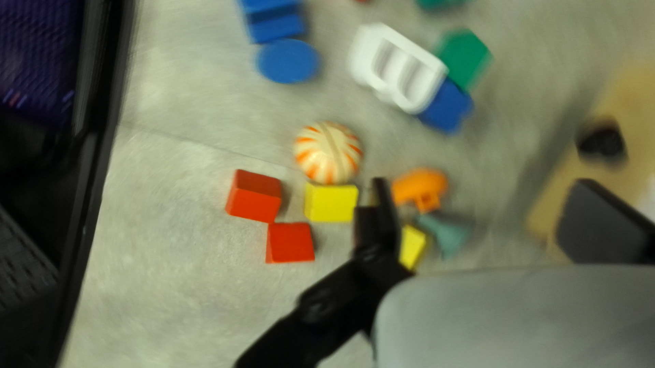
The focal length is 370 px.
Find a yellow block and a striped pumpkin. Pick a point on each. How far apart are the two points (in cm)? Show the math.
Yellow block: at (331, 202), depth: about 32.1 cm
Striped pumpkin: at (328, 153), depth: about 29.3 cm
Difference across the image: about 4.1 cm
Depth difference = 32.1 - 29.3 = 2.8 cm
Straight-line distance = sqrt(difference across the image^2 + depth difference^2) = sqrt(4.1^2 + 2.8^2) = 5.0 cm
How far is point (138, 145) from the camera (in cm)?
29.5
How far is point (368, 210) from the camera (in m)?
0.127
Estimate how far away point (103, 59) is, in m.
0.262
